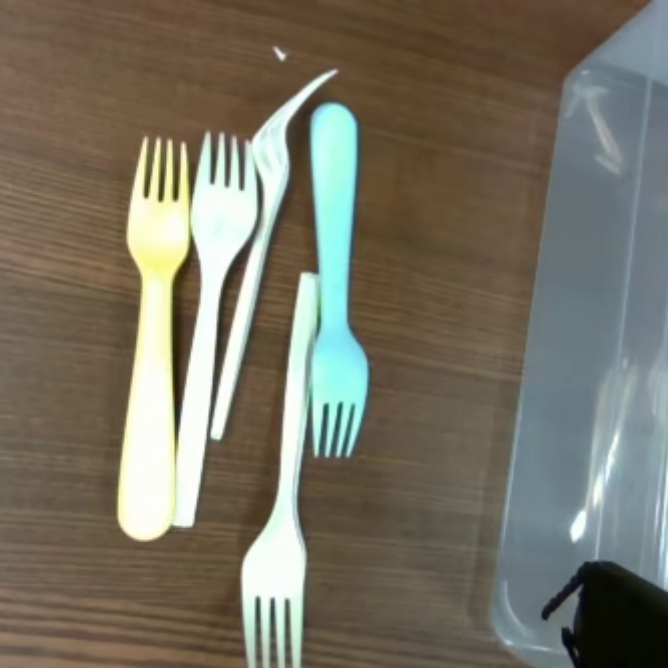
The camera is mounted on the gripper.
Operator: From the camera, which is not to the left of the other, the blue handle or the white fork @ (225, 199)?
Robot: The blue handle
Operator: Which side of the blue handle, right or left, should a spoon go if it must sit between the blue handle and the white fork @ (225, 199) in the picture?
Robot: Left
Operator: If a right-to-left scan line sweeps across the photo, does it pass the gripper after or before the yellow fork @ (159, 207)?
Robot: Before
